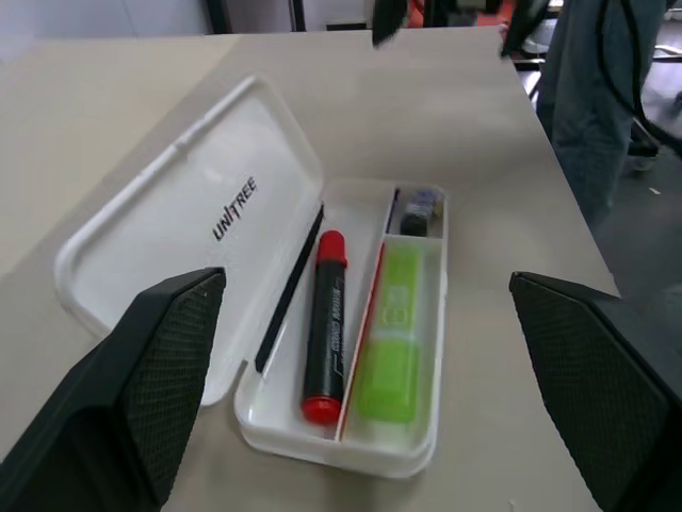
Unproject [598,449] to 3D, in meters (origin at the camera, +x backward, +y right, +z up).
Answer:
(-0.069, 0.043, -0.032)

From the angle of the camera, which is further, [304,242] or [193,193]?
[304,242]

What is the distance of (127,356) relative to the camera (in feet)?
0.204

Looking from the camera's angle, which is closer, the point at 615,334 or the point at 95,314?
the point at 615,334

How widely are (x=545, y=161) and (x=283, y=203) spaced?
0.226m

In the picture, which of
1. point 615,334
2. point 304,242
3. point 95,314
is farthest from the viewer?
point 304,242

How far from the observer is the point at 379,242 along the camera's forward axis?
0.924ft

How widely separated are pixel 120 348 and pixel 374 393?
0.455ft

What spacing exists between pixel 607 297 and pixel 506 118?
385 millimetres

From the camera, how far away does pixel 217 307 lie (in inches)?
3.83

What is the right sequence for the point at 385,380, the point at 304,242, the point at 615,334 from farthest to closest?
the point at 304,242
the point at 385,380
the point at 615,334

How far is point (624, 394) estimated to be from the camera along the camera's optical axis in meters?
0.063

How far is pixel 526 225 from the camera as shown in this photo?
285mm

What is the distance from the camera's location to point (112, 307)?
0.151 metres

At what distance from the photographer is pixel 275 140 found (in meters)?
0.263

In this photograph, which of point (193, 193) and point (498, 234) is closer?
point (193, 193)

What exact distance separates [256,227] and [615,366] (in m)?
0.192

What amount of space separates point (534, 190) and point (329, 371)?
22.1cm

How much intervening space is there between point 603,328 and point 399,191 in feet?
0.828

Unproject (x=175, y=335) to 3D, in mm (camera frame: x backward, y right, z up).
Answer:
(-73, -29, -13)

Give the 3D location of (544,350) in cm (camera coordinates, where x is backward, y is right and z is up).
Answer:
(-8.7, 4.3, -1.9)

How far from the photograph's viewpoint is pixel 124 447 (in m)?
0.060

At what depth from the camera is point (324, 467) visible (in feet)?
0.570
